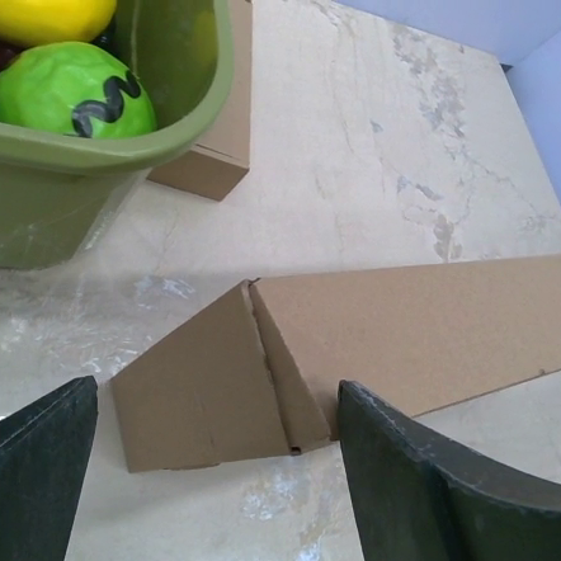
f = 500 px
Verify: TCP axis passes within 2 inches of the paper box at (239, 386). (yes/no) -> yes
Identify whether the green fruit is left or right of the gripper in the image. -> left
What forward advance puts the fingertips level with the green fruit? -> 5.4 inches
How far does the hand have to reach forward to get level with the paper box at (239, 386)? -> 0.9 inches
